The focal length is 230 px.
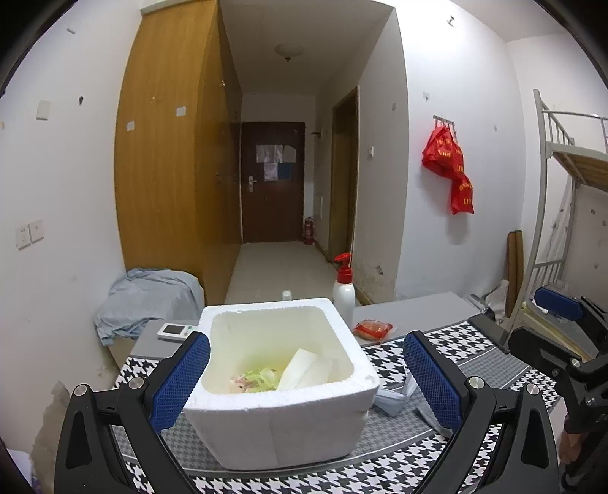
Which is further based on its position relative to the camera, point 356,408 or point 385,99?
point 385,99

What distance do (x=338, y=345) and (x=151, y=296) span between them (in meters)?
1.181

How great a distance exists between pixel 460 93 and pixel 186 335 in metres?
2.101

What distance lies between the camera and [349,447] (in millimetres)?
221

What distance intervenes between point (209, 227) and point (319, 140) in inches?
98.02

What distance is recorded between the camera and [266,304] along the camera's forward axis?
31.9 centimetres

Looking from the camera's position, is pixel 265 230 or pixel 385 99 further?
pixel 265 230

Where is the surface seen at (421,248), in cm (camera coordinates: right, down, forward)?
(79.1, -11.1, 145.4)

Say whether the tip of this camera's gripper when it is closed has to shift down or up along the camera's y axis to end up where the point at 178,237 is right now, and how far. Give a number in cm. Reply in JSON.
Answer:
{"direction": "up", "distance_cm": 20.0}

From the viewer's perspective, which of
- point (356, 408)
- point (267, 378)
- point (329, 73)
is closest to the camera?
point (356, 408)

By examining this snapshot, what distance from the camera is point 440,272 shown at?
1.555 metres

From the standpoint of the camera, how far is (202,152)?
1273 mm

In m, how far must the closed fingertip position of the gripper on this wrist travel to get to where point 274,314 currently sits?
0.187

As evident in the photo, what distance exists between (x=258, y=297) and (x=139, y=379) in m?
2.179

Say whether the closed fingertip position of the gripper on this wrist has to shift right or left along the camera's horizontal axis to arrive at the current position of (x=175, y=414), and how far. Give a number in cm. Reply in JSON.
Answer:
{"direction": "left", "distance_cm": 5.0}

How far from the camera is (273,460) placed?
0.200m

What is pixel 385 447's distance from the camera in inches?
9.45

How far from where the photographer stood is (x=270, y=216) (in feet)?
12.517

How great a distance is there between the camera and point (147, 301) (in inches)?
39.74

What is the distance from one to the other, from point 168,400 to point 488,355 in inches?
23.04

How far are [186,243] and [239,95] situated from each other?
2.727 m

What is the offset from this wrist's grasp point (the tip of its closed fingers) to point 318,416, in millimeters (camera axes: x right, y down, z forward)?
(12, 100, 46)

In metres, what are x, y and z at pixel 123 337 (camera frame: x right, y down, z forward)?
(-0.901, 0.361, 0.856)

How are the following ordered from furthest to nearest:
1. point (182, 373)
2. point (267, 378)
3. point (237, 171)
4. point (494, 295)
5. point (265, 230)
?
1. point (265, 230)
2. point (237, 171)
3. point (494, 295)
4. point (267, 378)
5. point (182, 373)

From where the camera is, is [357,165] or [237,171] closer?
[357,165]

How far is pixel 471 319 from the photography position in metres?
0.502

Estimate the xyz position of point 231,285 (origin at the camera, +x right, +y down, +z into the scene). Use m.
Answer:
(-0.791, 0.220, 2.404)
